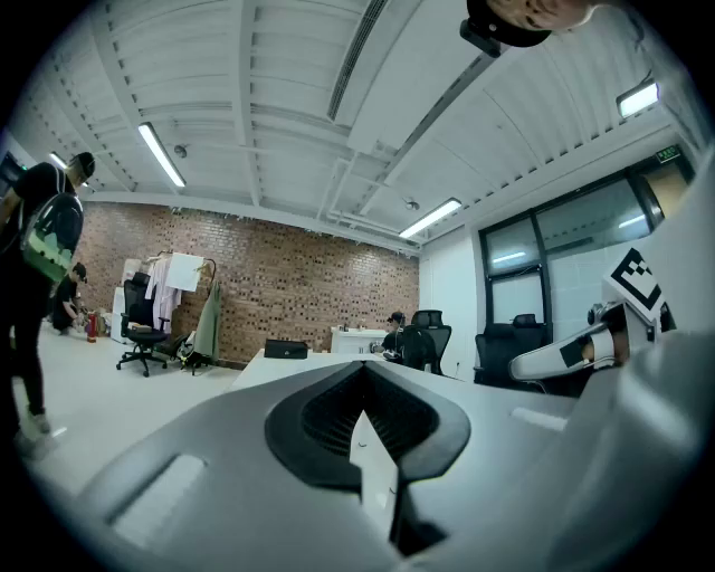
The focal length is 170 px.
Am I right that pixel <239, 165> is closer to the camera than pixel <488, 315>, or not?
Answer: yes
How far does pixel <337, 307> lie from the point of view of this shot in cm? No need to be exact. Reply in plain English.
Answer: 281cm.
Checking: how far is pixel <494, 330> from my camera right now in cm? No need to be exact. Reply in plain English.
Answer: 151cm.
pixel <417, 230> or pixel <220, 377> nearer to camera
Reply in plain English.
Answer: pixel <220, 377>
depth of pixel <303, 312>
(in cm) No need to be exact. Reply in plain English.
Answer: About 258cm from the camera.
